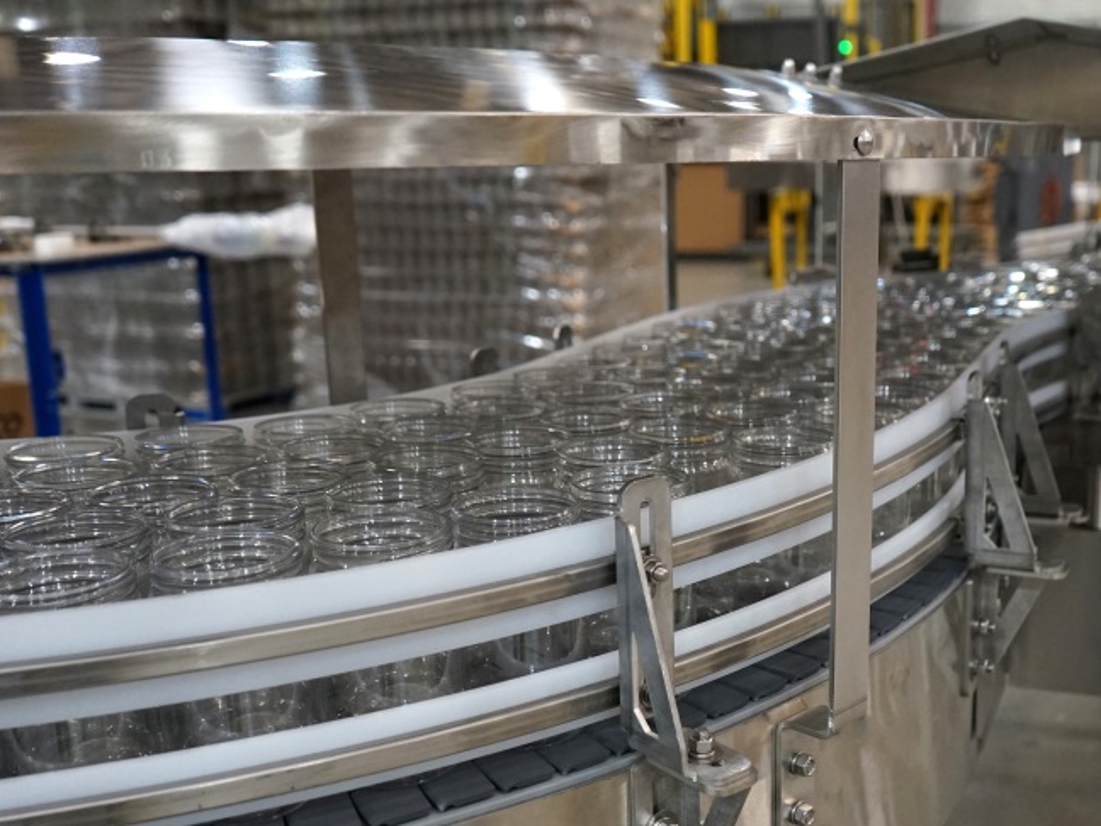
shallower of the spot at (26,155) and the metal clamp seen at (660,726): The spot at (26,155)
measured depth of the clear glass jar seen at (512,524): 1.3 m
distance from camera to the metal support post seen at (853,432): 1.2 m
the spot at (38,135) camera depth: 0.9 m
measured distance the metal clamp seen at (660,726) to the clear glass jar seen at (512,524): 0.2 m
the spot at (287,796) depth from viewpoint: 1.2 m
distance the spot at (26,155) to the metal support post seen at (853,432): 0.6 m
